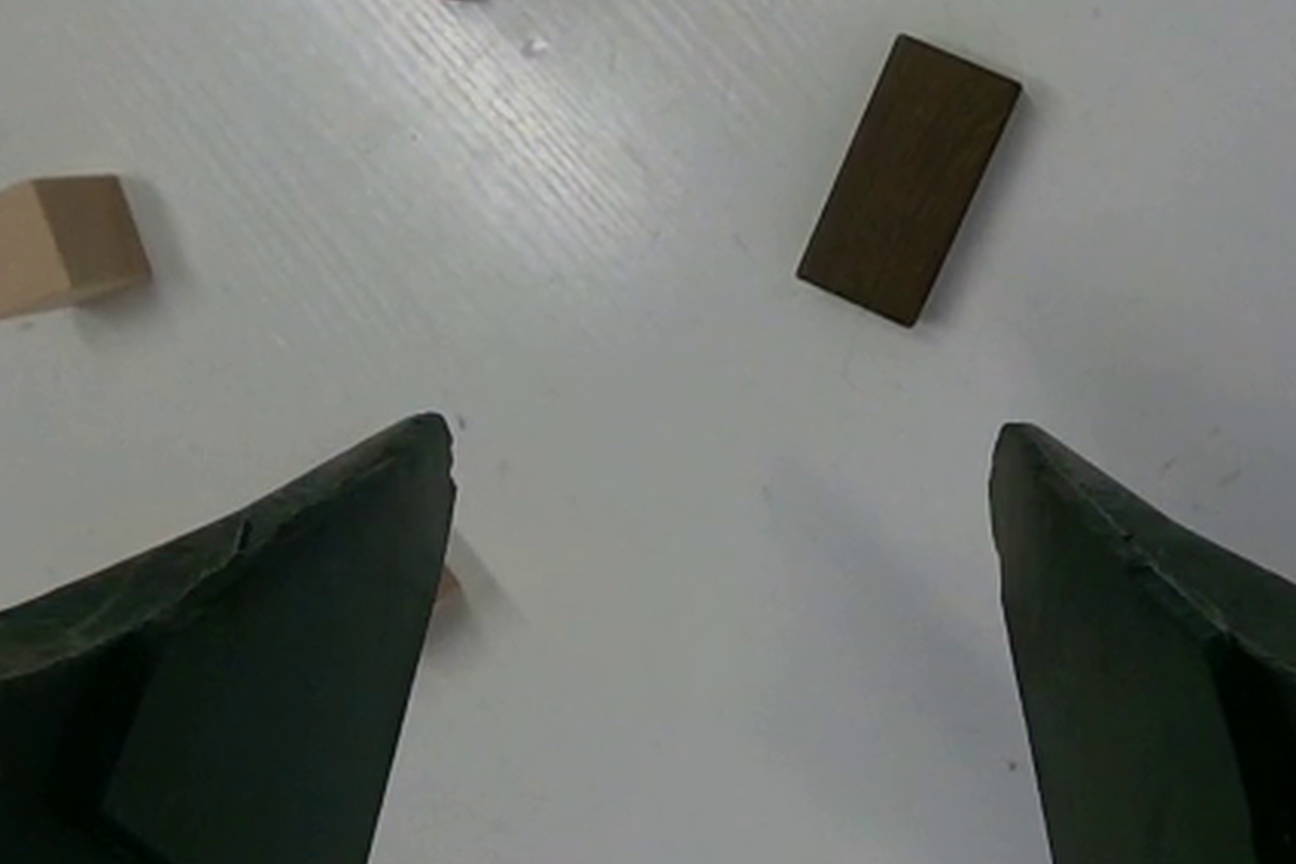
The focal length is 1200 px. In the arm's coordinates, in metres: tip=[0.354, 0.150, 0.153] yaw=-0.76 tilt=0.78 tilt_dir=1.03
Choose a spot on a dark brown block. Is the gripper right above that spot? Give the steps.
Dark brown block: pixel (935, 114)
Where the gripper would land: (864, 314)
Offset right in the image ≈ 0.015 m
Offset up in the image ≈ 0.045 m
Image right, in the arm's axes = (cos(yaw), sin(yaw)) = (cos(-0.76), sin(-0.76)) = (0.725, -0.689)
Image up, in the arm's axes = (-sin(yaw), cos(yaw)) = (0.689, 0.725)
Move = offset right × image right + offset up × image up = 0.015 × (0.725, -0.689) + 0.045 × (0.689, 0.725) = (0.042, 0.022) m
New position = tip + move = (0.354, 0.150) + (0.042, 0.022) = (0.396, 0.172) m
Length of the move = √(0.042² + 0.022²) = 0.047 m
Lined up (within 0.02 m)? 0.047 ≥ 0.02, so no
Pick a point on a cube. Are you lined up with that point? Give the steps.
Cube: pixel (56, 241)
Where the gripper would land: (864, 314)
Offset right in the image ≈ -0.203 m
Offset up in the image ≈ 0.015 m
Image right, in the arm's axes = (cos(yaw), sin(yaw)) = (cos(-0.76), sin(-0.76)) = (0.725, -0.689)
Image up, in the arm's axes = (-sin(yaw), cos(yaw)) = (0.689, 0.725)
Move = offset right × image right + offset up × image up = -0.203 × (0.725, -0.689) + 0.015 × (0.689, 0.725) = (-0.137, 0.151) m
New position = tip + move = (0.354, 0.150) + (-0.137, 0.151) = (0.217, 0.301) m
Length of the move = √((-0.137)² + 0.151²) = 0.204 m
Lined up (within 0.02 m)? 0.204 ≥ 0.02, so no
